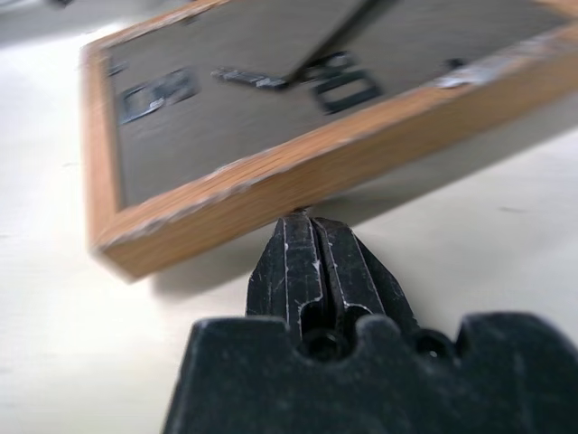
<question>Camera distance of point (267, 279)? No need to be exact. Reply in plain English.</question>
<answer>Approximately 7 cm.</answer>
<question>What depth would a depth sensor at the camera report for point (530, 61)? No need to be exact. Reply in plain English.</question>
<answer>11 cm or so.</answer>
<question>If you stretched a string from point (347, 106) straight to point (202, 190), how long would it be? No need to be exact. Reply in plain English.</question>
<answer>~5 cm</answer>
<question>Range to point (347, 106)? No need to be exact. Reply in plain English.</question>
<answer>Approximately 12 cm.</answer>
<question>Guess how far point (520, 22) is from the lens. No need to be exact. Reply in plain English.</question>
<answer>About 12 cm from the camera.</answer>
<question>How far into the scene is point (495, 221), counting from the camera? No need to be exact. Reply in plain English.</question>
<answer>That's 11 cm.</answer>
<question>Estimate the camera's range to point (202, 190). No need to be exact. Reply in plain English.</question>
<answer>About 10 cm.</answer>
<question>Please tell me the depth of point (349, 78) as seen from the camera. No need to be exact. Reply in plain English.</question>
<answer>The camera is 12 cm from point (349, 78).</answer>
